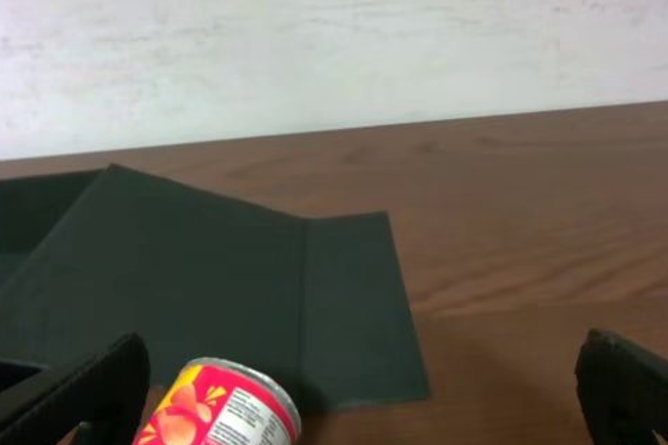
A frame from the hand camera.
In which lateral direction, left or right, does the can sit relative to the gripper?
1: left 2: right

1

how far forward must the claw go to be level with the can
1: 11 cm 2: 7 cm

2

